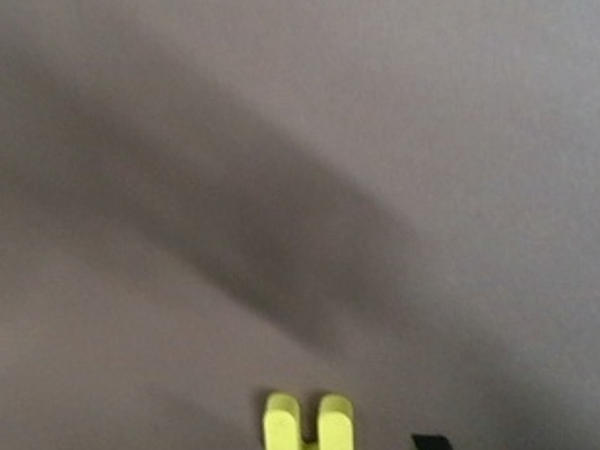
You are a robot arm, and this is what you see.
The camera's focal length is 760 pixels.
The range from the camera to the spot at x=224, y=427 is 8.3 inches.
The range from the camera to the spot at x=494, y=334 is 7.5 inches.
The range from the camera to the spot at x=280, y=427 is 7.9 inches.
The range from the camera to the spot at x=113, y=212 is 7.2 inches.
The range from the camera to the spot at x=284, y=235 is 7.2 inches.
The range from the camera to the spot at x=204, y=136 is 6.8 inches.
